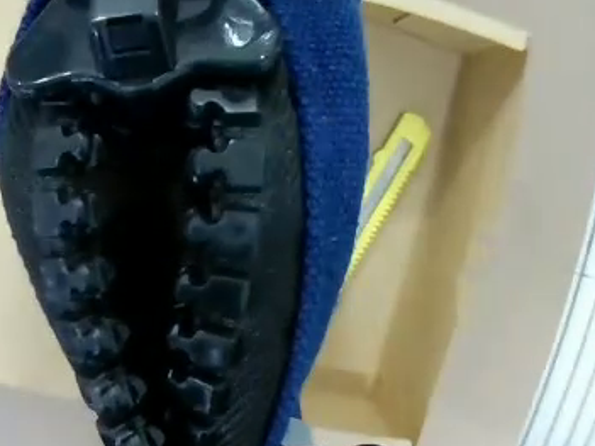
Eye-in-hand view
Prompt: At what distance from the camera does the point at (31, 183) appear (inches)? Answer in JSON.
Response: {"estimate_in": 2.8}

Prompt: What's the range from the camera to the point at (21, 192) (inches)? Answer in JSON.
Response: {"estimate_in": 2.8}

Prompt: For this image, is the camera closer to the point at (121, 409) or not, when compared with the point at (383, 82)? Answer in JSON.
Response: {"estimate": true}

